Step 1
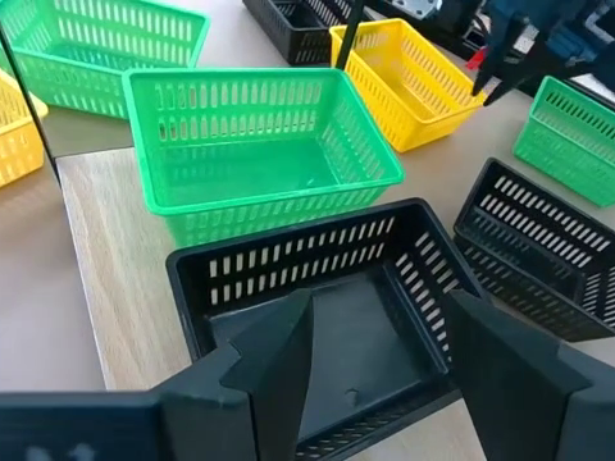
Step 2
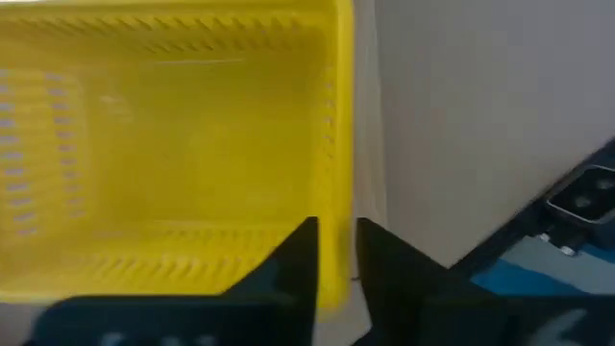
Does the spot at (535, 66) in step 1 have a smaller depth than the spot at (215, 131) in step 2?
No.
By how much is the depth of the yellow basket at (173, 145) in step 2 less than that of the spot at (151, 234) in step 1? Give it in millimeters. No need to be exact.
95
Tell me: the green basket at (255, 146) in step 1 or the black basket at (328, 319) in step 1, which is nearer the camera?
black basket
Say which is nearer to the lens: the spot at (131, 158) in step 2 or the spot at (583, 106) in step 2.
spot at (131, 158) in step 2
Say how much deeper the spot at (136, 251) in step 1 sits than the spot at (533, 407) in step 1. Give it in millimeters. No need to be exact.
217
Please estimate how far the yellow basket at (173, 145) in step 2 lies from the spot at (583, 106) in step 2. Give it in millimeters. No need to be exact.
292
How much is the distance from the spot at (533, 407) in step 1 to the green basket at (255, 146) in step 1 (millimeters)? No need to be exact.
295
